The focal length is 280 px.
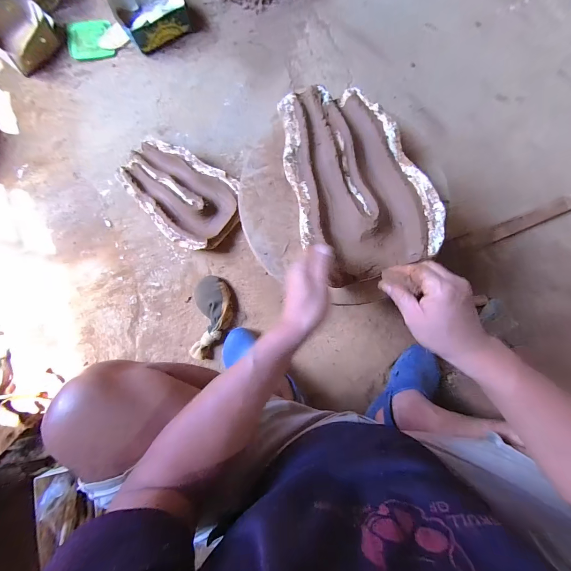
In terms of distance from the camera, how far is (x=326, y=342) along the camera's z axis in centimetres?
77.7

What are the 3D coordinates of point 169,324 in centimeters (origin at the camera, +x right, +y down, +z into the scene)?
(-32.4, 10.8, 77.7)

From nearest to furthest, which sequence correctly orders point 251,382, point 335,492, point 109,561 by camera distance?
point 109,561 → point 335,492 → point 251,382

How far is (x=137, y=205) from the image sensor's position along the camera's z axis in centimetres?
77.8

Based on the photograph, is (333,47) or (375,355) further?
(333,47)

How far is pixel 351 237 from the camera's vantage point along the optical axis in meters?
0.481

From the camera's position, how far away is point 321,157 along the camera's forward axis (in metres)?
0.491

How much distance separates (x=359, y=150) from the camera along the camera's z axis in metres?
0.507

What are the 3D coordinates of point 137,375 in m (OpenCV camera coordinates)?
(-0.199, 0.120, 0.374)

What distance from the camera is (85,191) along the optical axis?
2.657 feet

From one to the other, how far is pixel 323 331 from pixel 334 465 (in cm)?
48.9

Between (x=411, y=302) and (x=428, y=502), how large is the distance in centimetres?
20.5

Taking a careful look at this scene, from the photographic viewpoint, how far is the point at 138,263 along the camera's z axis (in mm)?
788

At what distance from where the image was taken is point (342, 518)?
22.5cm

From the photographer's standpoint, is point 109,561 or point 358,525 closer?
point 109,561

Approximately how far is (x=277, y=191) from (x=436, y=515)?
49.3cm

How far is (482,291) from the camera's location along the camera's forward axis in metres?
0.873

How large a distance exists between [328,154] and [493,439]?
1.748 ft

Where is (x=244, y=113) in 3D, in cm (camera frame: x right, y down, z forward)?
(-12.6, -52.9, 85.8)

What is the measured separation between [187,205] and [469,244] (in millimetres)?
850

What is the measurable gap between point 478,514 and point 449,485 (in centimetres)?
4.1

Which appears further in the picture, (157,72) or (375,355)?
(157,72)

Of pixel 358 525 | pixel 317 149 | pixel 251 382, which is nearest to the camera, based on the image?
pixel 358 525
